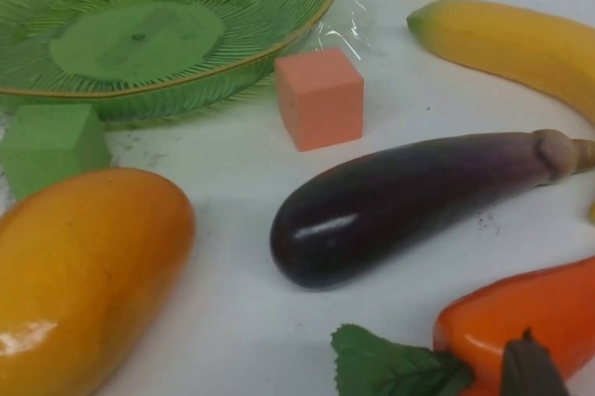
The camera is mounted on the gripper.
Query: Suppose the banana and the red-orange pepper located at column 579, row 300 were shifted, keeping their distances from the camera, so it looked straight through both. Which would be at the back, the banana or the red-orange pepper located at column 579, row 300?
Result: the banana
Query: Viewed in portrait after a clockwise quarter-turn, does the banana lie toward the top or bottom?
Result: bottom
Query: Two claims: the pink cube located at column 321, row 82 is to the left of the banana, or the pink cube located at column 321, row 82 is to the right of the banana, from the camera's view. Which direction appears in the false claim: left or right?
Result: right
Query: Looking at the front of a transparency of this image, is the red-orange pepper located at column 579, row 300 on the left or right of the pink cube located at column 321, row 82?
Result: right
